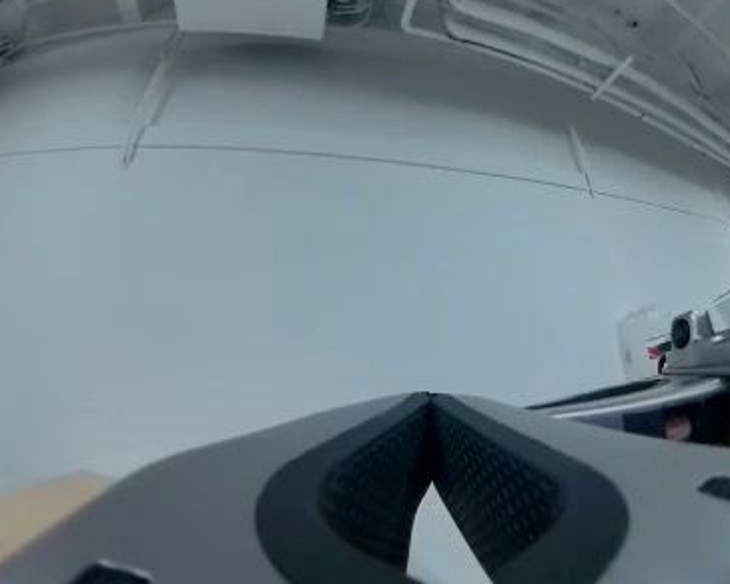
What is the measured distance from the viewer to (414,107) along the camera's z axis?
5.131ft

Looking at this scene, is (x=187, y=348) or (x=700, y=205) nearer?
(x=187, y=348)

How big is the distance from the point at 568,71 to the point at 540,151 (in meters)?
0.553

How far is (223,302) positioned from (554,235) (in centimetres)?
161.5

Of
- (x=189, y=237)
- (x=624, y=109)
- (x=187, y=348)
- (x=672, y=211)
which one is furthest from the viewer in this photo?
(x=672, y=211)

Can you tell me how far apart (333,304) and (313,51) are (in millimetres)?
1664

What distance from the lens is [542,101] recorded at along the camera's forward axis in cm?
177.2

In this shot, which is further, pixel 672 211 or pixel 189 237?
pixel 672 211

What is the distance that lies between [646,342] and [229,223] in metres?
2.015

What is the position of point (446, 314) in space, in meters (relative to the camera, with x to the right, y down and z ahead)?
(0.334, 0.097, 1.238)

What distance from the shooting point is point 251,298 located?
1.187 metres

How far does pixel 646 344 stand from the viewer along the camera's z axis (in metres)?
1.093

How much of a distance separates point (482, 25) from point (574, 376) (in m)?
1.926

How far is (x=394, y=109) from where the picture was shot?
1544 mm

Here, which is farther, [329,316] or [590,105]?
[590,105]

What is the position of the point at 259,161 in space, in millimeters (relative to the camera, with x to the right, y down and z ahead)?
(-515, -595, 1353)

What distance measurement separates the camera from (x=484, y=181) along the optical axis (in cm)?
145.8

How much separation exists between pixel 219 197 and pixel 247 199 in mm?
129

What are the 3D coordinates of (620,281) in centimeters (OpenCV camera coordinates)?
(146.7, -1.2, 137.7)

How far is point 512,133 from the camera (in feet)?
5.273

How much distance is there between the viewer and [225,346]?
1.130 meters

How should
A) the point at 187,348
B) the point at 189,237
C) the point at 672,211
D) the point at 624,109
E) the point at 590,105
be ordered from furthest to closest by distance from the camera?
the point at 590,105
the point at 672,211
the point at 624,109
the point at 189,237
the point at 187,348

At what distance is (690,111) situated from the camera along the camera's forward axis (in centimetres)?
123.5
